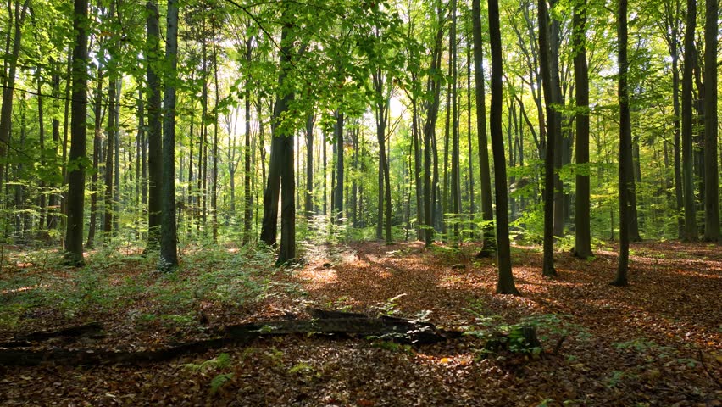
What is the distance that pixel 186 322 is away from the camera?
612 centimetres

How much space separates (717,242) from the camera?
46.7 feet

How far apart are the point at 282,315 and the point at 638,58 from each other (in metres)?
9.02

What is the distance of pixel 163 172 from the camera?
35.6 ft

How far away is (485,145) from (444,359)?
29.2ft

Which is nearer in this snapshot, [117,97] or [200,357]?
[200,357]

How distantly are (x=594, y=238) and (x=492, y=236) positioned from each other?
5.28 meters

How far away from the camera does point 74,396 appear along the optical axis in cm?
382

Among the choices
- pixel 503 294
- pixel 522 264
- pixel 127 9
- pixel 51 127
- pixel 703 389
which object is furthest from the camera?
pixel 51 127

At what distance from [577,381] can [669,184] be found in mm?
33504

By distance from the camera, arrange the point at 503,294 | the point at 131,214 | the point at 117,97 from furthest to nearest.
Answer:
the point at 117,97 → the point at 131,214 → the point at 503,294

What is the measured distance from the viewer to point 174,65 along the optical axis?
7.15 m

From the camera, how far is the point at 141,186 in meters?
24.8

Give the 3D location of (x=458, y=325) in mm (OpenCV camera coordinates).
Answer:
(1650, 2067, 6168)

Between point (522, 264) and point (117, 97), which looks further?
point (117, 97)

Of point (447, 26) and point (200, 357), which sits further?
point (447, 26)

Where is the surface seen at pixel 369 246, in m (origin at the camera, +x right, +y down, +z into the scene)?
(0.51, 2.46, 20.89)

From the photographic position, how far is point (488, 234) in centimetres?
1320

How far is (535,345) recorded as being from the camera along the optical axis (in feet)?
16.0

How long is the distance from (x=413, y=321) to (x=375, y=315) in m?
1.35

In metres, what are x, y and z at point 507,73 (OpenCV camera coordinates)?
(8.17, -7.27, 20.28)

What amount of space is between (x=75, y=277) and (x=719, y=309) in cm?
1387

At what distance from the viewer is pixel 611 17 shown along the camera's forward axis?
46.6 feet
